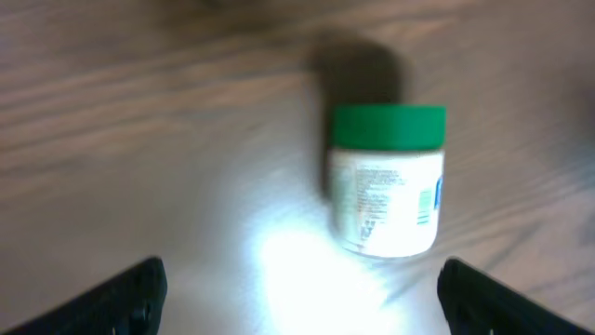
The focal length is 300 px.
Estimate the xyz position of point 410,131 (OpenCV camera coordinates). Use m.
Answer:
(0.058, -0.019, 0.157)

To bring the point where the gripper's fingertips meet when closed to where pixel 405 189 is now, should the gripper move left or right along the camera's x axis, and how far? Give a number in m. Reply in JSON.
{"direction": "right", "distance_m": 0.057}

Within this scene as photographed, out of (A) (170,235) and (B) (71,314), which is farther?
(A) (170,235)

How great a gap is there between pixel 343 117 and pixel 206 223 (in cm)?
12.3

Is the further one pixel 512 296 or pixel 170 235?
pixel 170 235

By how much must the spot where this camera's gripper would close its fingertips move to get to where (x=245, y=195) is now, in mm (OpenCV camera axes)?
(-38, -14, 121)

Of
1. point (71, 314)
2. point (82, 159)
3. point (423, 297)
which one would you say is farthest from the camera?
point (423, 297)

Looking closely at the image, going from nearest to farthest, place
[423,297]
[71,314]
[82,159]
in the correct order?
[71,314] → [82,159] → [423,297]

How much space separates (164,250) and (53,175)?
87 millimetres

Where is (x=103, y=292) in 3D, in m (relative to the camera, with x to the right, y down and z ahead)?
(-0.047, 0.030, 0.071)

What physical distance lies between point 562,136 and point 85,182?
35.8cm

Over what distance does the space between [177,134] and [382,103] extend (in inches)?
5.65

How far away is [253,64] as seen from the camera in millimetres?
199

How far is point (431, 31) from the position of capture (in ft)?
0.68

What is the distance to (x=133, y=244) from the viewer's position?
0.21m

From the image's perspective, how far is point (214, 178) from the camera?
211 mm

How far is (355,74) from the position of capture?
20.8 centimetres

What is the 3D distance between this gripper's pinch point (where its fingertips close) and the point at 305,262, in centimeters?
14.3

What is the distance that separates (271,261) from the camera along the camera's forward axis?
22.9 cm

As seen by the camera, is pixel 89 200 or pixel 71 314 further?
pixel 89 200

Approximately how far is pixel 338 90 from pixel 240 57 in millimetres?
70

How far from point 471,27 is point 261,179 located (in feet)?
0.60

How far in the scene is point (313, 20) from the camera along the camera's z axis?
198mm

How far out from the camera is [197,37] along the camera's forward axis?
19.2 cm

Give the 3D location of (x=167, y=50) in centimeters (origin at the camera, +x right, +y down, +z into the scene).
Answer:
(-8.4, -7.4, 19.1)

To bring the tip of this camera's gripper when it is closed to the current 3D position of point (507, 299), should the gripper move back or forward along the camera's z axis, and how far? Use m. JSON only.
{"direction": "back", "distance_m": 0.029}

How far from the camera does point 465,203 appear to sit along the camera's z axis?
24.0 centimetres
